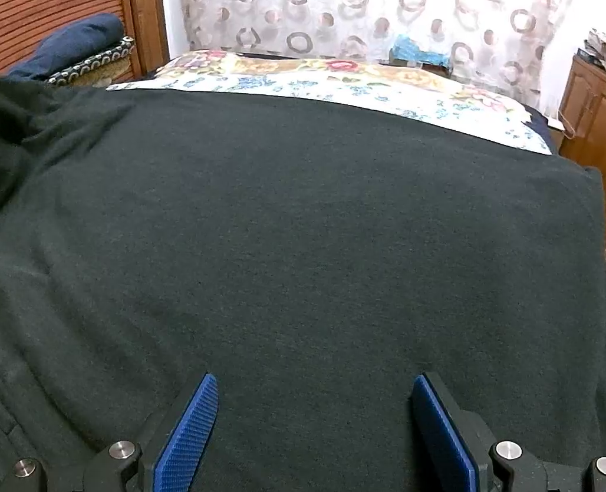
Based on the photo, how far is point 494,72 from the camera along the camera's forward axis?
154.4 centimetres

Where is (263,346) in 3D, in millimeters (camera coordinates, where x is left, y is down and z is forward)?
(14, 34, 122)

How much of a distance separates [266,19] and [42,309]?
6.720 feet

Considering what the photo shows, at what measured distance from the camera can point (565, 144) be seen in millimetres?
1494

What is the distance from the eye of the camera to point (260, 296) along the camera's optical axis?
136 mm

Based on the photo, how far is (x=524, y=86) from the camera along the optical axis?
153.2cm

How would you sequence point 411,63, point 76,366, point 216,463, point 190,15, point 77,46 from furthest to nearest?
point 190,15 → point 411,63 → point 77,46 → point 76,366 → point 216,463

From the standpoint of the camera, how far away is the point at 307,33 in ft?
5.700

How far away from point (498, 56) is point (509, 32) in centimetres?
15.5

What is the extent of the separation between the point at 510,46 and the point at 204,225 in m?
1.936

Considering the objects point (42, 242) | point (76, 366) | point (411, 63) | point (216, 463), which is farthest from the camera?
point (411, 63)

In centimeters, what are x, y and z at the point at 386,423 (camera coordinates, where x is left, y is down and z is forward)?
(-2.5, 5.4, 10.1)

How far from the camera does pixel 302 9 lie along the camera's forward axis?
1.655m

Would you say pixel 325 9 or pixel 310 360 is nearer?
pixel 310 360

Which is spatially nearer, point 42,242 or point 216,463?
point 216,463

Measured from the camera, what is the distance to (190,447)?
8.2 cm

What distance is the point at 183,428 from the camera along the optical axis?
8.0cm

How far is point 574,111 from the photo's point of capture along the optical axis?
1393mm

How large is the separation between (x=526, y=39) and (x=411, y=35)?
595 mm

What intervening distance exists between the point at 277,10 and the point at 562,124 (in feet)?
5.321

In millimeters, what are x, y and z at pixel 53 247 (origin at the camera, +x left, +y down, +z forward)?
(131, -3, 163)

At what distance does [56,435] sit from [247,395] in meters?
0.074
